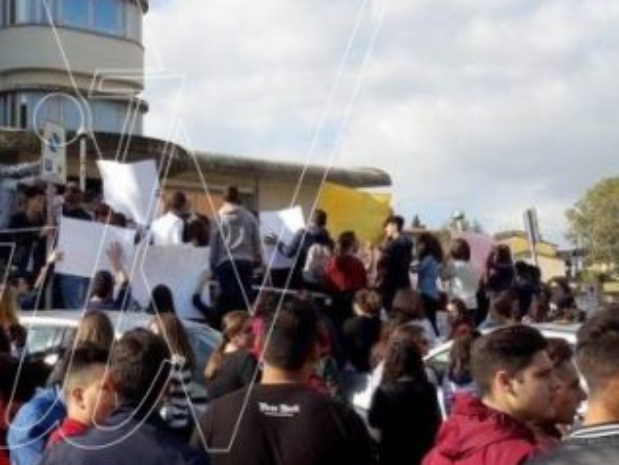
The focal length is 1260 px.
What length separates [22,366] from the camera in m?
4.67

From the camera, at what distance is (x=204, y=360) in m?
9.19

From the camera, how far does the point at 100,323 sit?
5663 millimetres

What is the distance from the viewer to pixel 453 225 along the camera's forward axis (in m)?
27.2

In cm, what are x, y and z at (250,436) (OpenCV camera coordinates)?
(-20, 69, 424)

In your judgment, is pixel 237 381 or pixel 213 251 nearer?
pixel 237 381

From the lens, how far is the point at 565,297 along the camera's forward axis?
16.9 meters

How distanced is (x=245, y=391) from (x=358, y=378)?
526cm

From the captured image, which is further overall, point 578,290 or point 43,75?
point 43,75

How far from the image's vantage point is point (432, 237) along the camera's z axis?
1472 cm

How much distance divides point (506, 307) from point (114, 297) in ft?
11.5

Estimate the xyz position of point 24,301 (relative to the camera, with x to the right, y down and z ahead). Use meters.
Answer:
(-2.60, 0.64, 11.32)

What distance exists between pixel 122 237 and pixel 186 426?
7.47m

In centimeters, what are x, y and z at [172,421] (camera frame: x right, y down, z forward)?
(-53, 74, 489)

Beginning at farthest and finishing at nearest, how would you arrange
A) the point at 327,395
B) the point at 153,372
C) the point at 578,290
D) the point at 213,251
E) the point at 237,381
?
the point at 578,290, the point at 213,251, the point at 237,381, the point at 327,395, the point at 153,372

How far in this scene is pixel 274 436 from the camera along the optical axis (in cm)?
420

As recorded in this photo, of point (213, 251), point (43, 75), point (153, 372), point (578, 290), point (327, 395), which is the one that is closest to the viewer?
point (153, 372)

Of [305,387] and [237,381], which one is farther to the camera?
[237,381]

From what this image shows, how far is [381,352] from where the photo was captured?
27.9 feet

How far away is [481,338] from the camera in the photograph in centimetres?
426

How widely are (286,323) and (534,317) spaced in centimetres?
1139

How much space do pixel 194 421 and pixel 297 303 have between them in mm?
886

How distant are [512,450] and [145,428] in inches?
44.0
